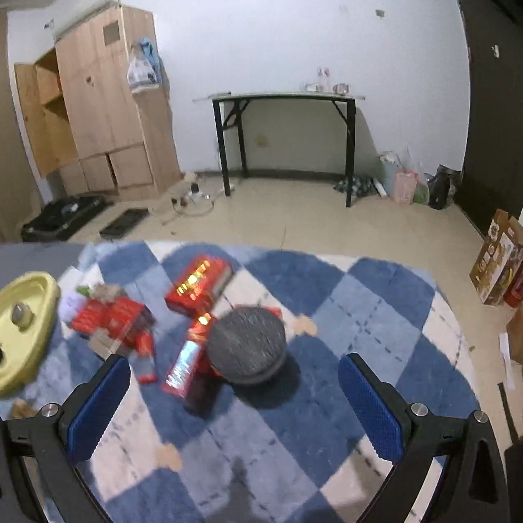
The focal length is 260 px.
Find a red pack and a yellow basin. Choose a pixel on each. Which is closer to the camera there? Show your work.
Red pack: pixel (194, 293), depth ≈ 33.2 cm
Yellow basin: pixel (36, 289), depth ≈ 43.0 cm
Compare the depths: 33.2 < 43.0
Answer: red pack
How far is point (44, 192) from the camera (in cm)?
176.7
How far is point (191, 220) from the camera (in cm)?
145.5
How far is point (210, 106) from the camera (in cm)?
155.8
